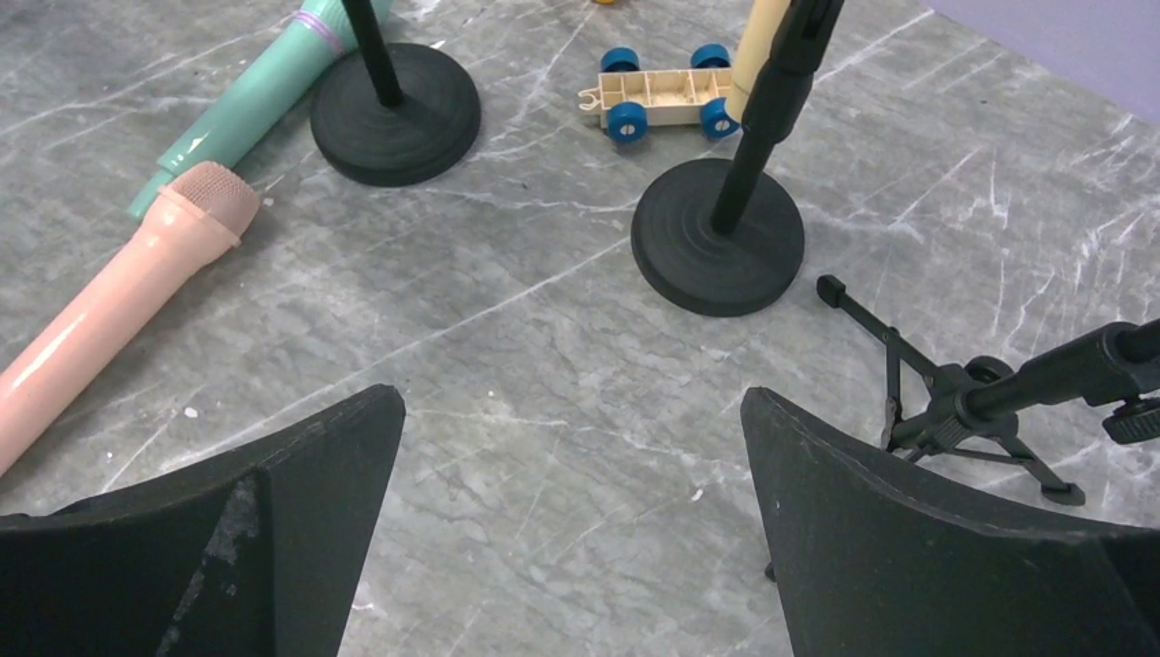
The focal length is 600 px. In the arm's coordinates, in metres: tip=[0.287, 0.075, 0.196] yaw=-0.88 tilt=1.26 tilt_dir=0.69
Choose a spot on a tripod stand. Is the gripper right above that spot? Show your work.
Tripod stand: at (1101, 370)
Where the gripper would land: (575, 493)
Gap right in the picture ≈ 0.172 m
Gap up in the picture ≈ 0.020 m
Picture right, in the arm's axes = (cos(yaw), sin(yaw)) = (cos(-0.88), sin(-0.88)) = (0.637, -0.771)
Picture up, in the arm's axes = (-sin(yaw), cos(yaw)) = (0.771, 0.637)
Move = gap right * picture right + gap up * picture up = 0.172 * (0.637, -0.771) + 0.020 * (0.771, 0.637) = (0.125, -0.120) m
Target = tip + move = (0.287, 0.075) + (0.125, -0.120) = (0.412, -0.045) m
Length of the move = sqrt(0.125^2 + (-0.120)^2) = 0.173 m
Lined up (within 0.02 m)? 0.173 >= 0.02, so no
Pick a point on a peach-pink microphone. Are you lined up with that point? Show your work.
Peach-pink microphone: at (203, 211)
Where the gripper would land: (575, 493)
Gap right in the picture ≈ -0.215 m
Gap up in the picture ≈ 0.149 m
Picture right, in the arm's axes = (cos(yaw), sin(yaw)) = (cos(-0.88), sin(-0.88)) = (0.637, -0.771)
Picture up, in the arm's axes = (-sin(yaw), cos(yaw)) = (0.771, 0.637)
Move = gap right * picture right + gap up * picture up = -0.215 * (0.637, -0.771) + 0.149 * (0.771, 0.637) = (-0.022, 0.261) m
Target = tip + move = (0.287, 0.075) + (-0.022, 0.261) = (0.265, 0.336) m
Length of the move = sqrt((-0.022)^2 + 0.261^2) = 0.262 m
Lined up (within 0.02 m)? 0.262 >= 0.02, so no
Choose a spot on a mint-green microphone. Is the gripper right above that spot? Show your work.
Mint-green microphone: at (316, 40)
Where the gripper would land: (575, 493)
Gap right in the picture ≈ -0.180 m
Gap up in the picture ≈ 0.293 m
Picture right, in the arm's axes = (cos(yaw), sin(yaw)) = (cos(-0.88), sin(-0.88)) = (0.637, -0.771)
Picture up, in the arm's axes = (-sin(yaw), cos(yaw)) = (0.771, 0.637)
Move = gap right * picture right + gap up * picture up = -0.180 * (0.637, -0.771) + 0.293 * (0.771, 0.637) = (0.111, 0.325) m
Target = tip + move = (0.287, 0.075) + (0.111, 0.325) = (0.398, 0.400) m
Length of the move = sqrt(0.111^2 + 0.325^2) = 0.343 m
Lined up (within 0.02 m)? 0.343 >= 0.02, so no
